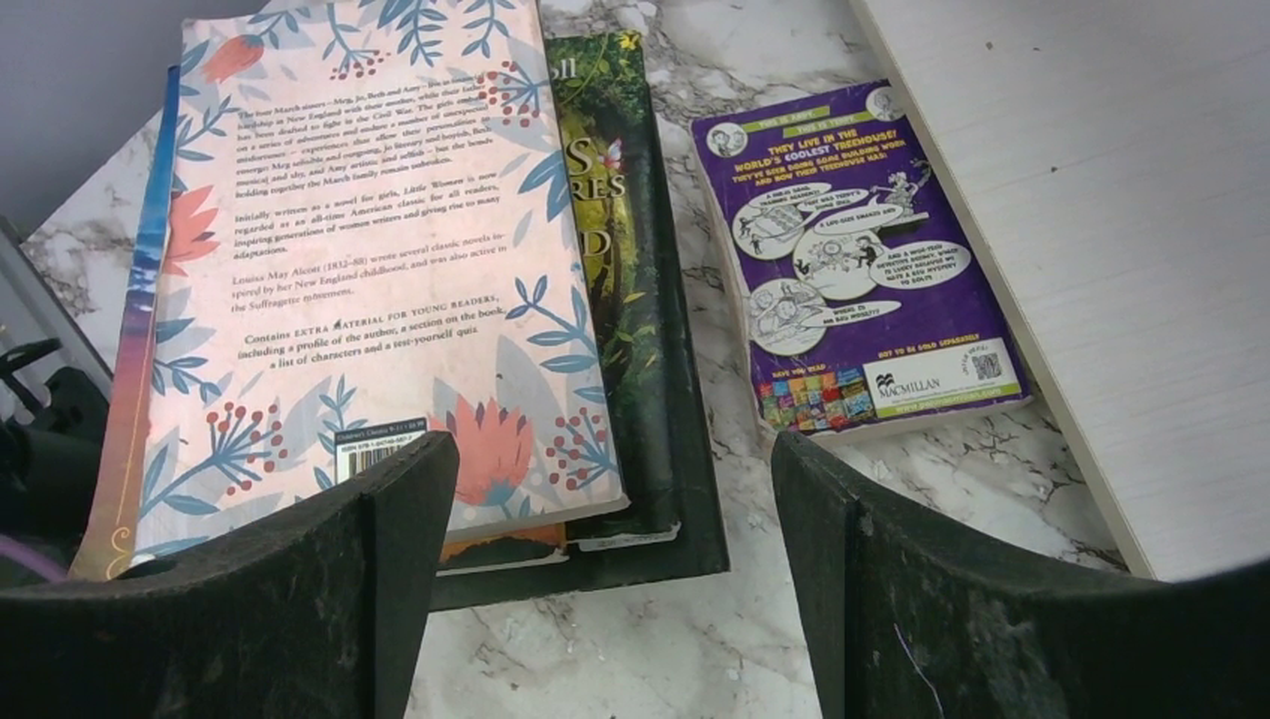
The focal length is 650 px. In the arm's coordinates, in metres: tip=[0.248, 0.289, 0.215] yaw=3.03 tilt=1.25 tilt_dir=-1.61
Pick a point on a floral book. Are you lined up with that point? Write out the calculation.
Floral book: at (372, 310)
Going straight down, the gripper lands at: (667, 496)
Gap right in the picture ≈ -0.078 m
Gap up in the picture ≈ 0.050 m
Picture right, in the arm's axes = (cos(yaw), sin(yaw)) = (cos(3.03), sin(3.03)) = (-0.994, 0.111)
Picture up, in the arm's axes = (-sin(yaw), cos(yaw)) = (-0.111, -0.994)
Move = gap right × picture right + gap up × picture up = -0.078 × (-0.994, 0.111) + 0.050 × (-0.111, -0.994) = (0.072, -0.058) m
Target = tip + move = (0.248, 0.289) + (0.072, -0.058) = (0.320, 0.231) m
Distance to move = √(0.072² + (-0.058)²) = 0.092 m
Lined up (within 0.02 m)? 0.092 ≥ 0.02, so no
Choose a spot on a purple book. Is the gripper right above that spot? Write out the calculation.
Purple book: at (866, 307)
Going straight down, the gripper lands at: (667, 496)
Gap right in the picture ≈ 0.089 m
Gap up in the picture ≈ 0.107 m
Picture right, in the arm's axes = (cos(yaw), sin(yaw)) = (cos(3.03), sin(3.03)) = (-0.994, 0.111)
Picture up, in the arm's axes = (-sin(yaw), cos(yaw)) = (-0.111, -0.994)
Move = gap right × picture right + gap up × picture up = 0.089 × (-0.994, 0.111) + 0.107 × (-0.111, -0.994) = (-0.100, -0.096) m
Target = tip + move = (0.248, 0.289) + (-0.100, -0.096) = (0.148, 0.193) m
Distance to move = √((-0.100)² + (-0.096)²) = 0.139 m
Lined up (within 0.02 m)? 0.139 ≥ 0.02, so no
